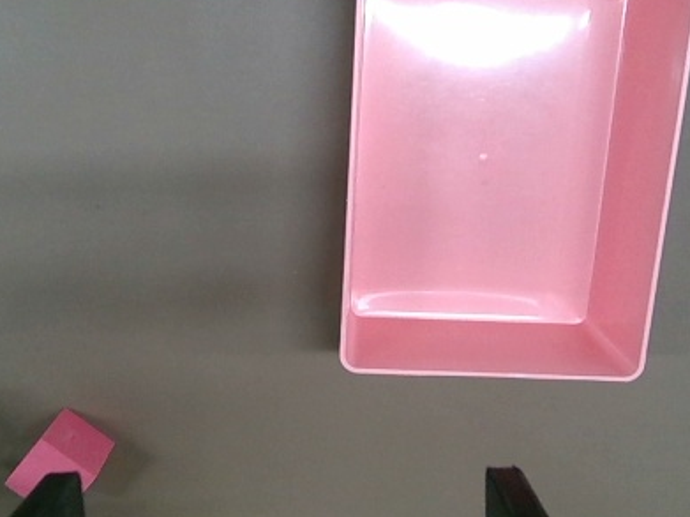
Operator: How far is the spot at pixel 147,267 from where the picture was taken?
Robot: About 0.620 meters.
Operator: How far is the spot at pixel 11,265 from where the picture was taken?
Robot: About 0.617 meters.
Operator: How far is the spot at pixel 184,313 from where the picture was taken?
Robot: About 0.633 meters.
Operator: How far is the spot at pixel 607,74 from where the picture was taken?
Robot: About 0.581 meters.
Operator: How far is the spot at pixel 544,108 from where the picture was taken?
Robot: About 0.588 meters.
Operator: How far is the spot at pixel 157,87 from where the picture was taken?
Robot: About 0.577 meters.
